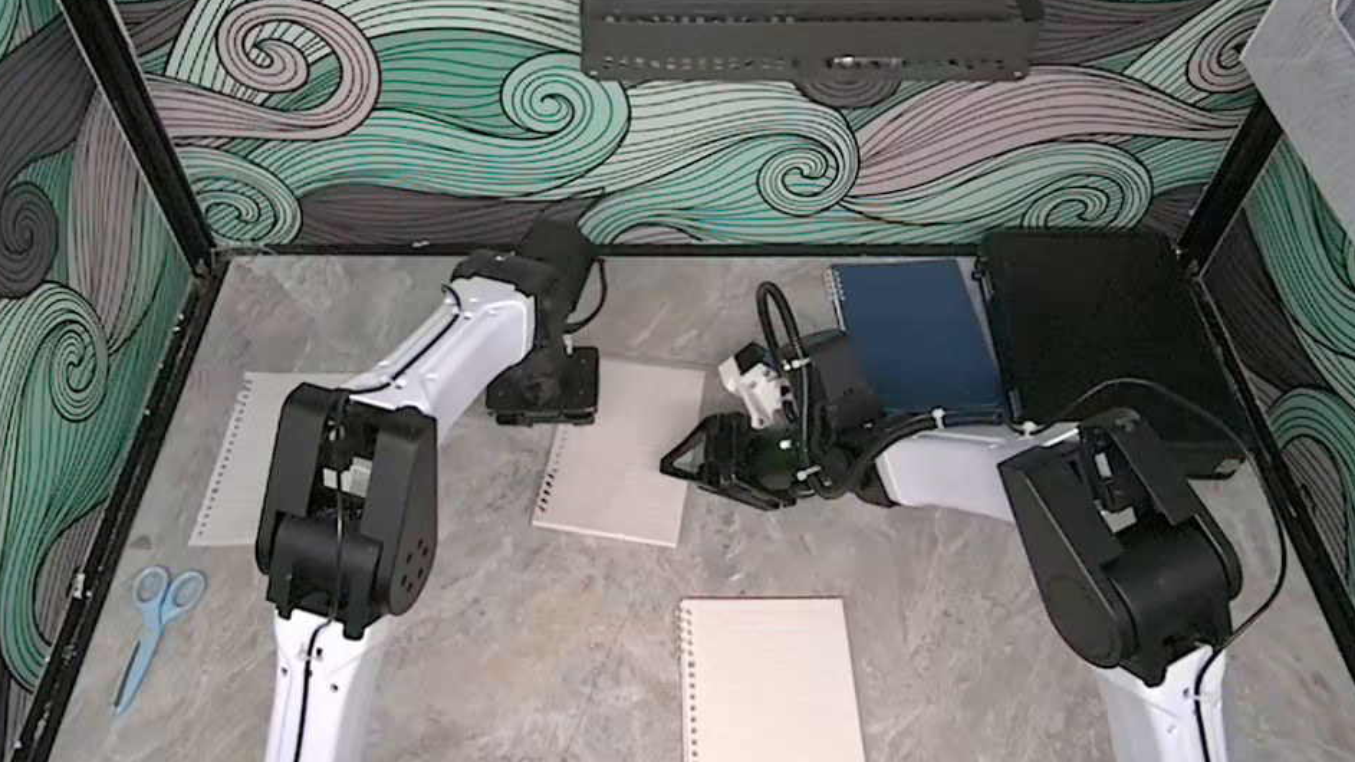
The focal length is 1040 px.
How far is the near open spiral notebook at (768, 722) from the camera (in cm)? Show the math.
Edges: (679, 727), (857, 718)
True size ≈ 15.0 cm
Apparent size = √((857 - 679)² + (727 - 718)²) = 178 px
Depth = focal length · true size / apparent size = 1040 · 15.0 / 178 = 87.6 cm
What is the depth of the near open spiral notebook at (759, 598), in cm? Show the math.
Edges: (680, 600), (838, 597)
True size ≈ 14.3 cm
Apparent size = √((838 - 680)² + (600 - 597)²) = 158 px
Depth = focal length · true size / apparent size = 1040 · 14.3 / 158 = 94.1 cm
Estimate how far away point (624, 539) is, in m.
0.991
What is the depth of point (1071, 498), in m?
0.588
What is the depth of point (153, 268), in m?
1.175
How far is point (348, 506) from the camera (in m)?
0.632
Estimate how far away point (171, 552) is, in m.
0.986
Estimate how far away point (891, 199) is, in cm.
122.9
